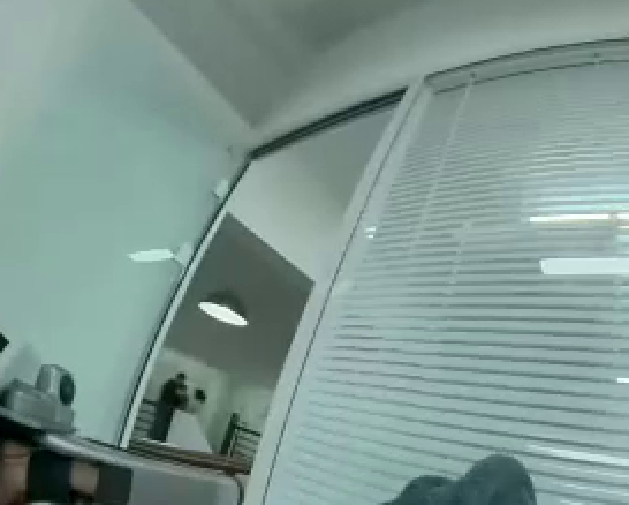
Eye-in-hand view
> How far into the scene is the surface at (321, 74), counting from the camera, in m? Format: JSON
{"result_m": 1.826}
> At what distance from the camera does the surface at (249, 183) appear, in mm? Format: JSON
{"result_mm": 1941}
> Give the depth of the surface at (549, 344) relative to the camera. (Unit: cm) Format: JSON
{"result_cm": 38.1}
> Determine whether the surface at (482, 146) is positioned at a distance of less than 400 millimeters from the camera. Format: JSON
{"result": false}
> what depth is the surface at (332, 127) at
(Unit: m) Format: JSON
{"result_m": 1.463}
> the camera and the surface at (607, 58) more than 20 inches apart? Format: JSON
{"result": true}
